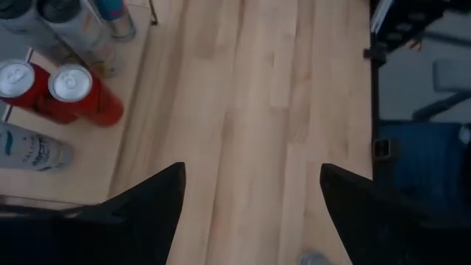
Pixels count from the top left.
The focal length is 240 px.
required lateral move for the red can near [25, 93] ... left
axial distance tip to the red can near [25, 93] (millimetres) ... 214
